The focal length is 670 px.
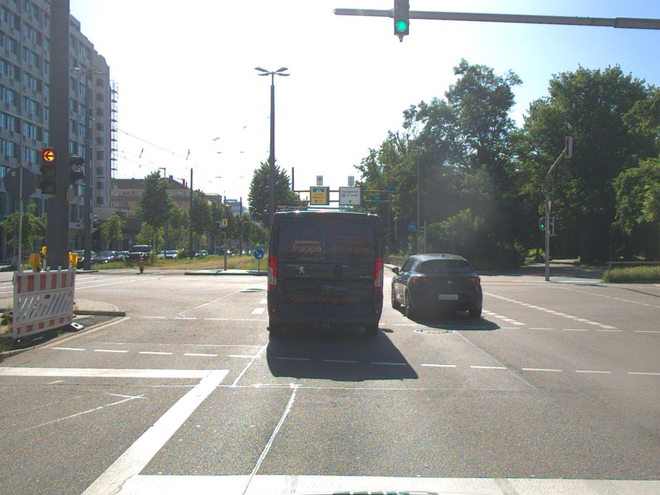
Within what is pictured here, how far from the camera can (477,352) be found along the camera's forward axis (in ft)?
33.7

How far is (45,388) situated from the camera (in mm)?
7451

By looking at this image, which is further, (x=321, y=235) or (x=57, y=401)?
(x=321, y=235)

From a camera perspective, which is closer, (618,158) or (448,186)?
(448,186)

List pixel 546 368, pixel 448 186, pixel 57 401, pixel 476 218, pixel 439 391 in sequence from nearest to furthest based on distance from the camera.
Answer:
pixel 57 401, pixel 439 391, pixel 546 368, pixel 476 218, pixel 448 186

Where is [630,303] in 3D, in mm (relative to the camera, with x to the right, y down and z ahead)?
(8579, 1541, 18806)

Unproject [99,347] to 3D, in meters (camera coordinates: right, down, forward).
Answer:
(-3.59, 1.49, 10.51)

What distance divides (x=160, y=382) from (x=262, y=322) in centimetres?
601

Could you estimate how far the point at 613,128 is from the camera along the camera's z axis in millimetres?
60002

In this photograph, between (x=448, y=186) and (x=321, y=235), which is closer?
(x=321, y=235)

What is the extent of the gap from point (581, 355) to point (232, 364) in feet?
17.5

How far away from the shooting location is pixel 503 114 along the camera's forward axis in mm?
62137

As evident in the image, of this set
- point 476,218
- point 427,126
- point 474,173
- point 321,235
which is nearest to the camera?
point 321,235

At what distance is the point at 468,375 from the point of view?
8.52 m

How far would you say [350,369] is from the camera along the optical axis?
890 cm

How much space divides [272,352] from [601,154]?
54.2m

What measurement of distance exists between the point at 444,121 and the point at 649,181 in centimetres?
2721

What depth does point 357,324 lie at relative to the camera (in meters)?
11.2

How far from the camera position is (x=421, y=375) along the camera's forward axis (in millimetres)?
8476

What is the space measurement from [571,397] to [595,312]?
10.3 meters

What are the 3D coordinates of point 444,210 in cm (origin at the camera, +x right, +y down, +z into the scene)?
(926, -285, 5335)

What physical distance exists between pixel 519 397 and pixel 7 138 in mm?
79081

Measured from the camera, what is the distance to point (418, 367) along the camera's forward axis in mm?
9019
